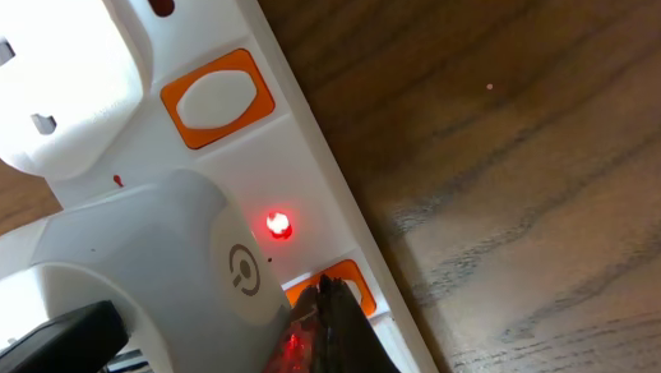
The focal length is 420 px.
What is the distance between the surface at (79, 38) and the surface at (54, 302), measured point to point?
5.1 cm
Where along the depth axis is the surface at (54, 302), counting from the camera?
6.6 cm
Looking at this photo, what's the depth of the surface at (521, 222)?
10.8 cm
